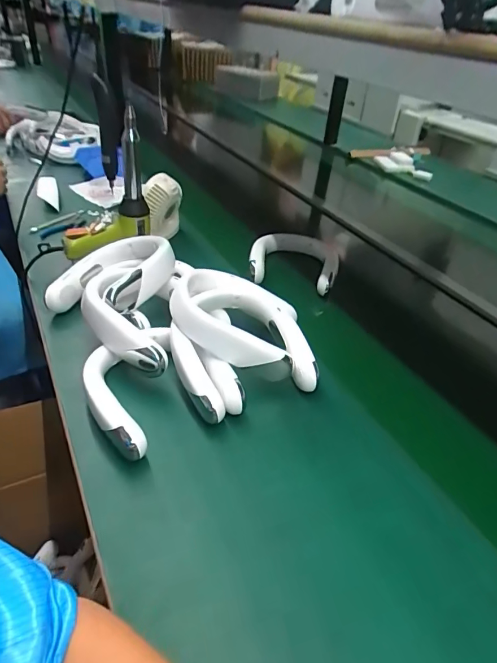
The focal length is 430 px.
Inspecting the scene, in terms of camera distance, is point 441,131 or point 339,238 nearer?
point 441,131

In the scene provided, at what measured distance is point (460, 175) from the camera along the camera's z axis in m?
1.712

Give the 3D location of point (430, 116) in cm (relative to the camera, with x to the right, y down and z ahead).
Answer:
(84.9, -100.5, 200.9)

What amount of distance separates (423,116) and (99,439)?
80.58 inches

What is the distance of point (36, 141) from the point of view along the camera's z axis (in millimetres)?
1290

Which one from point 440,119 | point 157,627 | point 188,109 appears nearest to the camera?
point 157,627

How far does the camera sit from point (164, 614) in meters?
0.404

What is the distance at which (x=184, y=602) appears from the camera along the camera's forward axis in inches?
16.34

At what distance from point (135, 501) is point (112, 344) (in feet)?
0.728

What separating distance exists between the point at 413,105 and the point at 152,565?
2.346 m

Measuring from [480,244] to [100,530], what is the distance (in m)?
1.617

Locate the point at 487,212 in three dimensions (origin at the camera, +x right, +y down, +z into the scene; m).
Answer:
(0.946, -0.474, 1.704)

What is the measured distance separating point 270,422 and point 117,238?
1.497 feet

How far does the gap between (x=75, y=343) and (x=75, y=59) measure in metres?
1.368

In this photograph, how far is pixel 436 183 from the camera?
168.3cm

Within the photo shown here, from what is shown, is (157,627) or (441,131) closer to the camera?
(157,627)

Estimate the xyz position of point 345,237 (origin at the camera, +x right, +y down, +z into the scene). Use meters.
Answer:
(0.595, -0.575, 2.625)

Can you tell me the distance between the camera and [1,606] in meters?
0.275

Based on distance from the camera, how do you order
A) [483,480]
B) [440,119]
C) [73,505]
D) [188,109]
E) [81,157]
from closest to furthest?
[483,480] → [73,505] → [81,157] → [440,119] → [188,109]

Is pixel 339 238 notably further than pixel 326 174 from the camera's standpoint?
Yes

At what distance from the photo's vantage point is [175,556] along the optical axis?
0.445m

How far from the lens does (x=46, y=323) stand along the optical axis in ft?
2.401

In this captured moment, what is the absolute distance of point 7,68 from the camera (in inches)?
77.90
